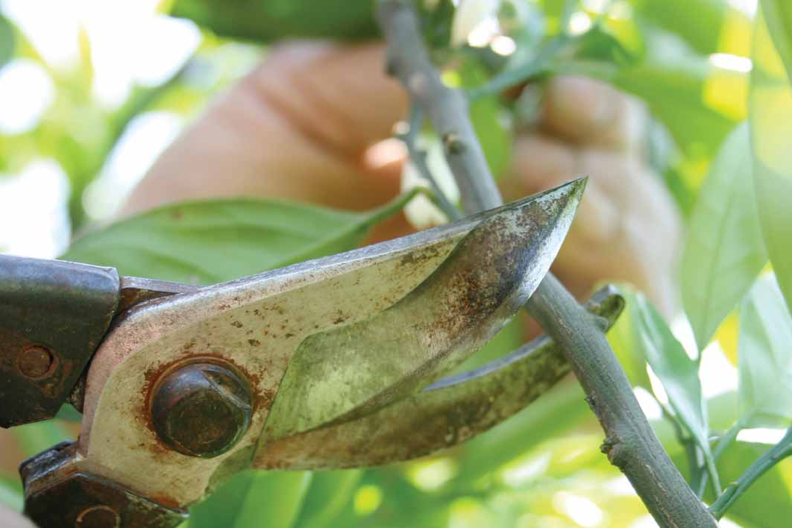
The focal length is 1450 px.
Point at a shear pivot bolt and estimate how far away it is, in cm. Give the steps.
Location: (200, 409)
Edges: (152, 418), (250, 400)
Size in the image = √((250 − 152)² + (418 − 400)²) = 100 px
Physical size ≈ 1.5 cm
Distance from the camera = focal length × physical size / size in the image = 1450 × 1.5 / 100 = 21.8 cm
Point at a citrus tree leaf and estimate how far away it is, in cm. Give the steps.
Location: (226, 238)
Edges: (61, 256), (413, 193)
Size in the image = √((413 − 61)² + (256 − 193)²) = 358 px
Physical size ≈ 7.4 cm
Distance from the camera = focal length × physical size / size in the image = 1450 × 7.4 / 358 = 30.0 cm
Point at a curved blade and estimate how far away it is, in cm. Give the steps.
Location: (315, 337)
Edges: (82, 438), (572, 215)
Size in the image = √((572 − 82)² + (438 − 215)²) = 538 px
Physical size ≈ 8.3 cm
Distance from the camera = focal length × physical size / size in the image = 1450 × 8.3 / 538 = 22.4 cm
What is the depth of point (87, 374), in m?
0.229
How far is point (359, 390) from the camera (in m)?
0.231
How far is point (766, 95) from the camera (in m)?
0.228
